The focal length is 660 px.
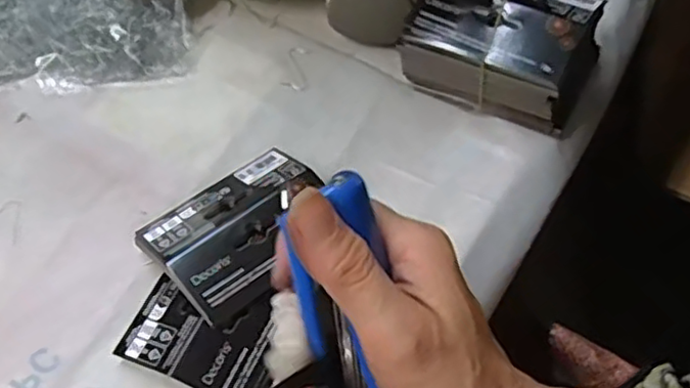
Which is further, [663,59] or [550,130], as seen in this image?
[663,59]

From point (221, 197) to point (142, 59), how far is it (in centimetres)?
12.3

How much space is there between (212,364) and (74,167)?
0.530ft

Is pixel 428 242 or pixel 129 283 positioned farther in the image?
pixel 129 283

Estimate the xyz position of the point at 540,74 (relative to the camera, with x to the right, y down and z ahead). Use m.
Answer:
(0.111, -0.066, 0.388)

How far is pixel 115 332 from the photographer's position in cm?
35.5

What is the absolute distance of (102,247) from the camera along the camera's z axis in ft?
1.246

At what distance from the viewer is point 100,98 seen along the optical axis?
0.435 metres

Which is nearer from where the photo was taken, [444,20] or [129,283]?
[129,283]

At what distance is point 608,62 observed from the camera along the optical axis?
463 mm

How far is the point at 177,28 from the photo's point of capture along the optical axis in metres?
0.450

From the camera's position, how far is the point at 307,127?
42.8 cm

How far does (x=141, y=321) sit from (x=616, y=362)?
308 mm

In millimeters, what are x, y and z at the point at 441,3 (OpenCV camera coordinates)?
(58, -112, 418)

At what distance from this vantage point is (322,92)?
0.443 metres

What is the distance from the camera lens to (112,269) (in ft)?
1.226

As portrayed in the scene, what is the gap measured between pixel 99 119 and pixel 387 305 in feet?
0.940

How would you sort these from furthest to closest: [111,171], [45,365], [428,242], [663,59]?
[663,59] → [111,171] → [45,365] → [428,242]

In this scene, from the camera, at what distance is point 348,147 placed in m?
0.419

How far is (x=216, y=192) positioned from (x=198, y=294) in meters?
0.070

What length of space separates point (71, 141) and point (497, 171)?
0.263 meters

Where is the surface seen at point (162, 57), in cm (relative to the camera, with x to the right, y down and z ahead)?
(-12.0, -8.6, 44.6)

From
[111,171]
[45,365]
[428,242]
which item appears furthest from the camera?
[111,171]
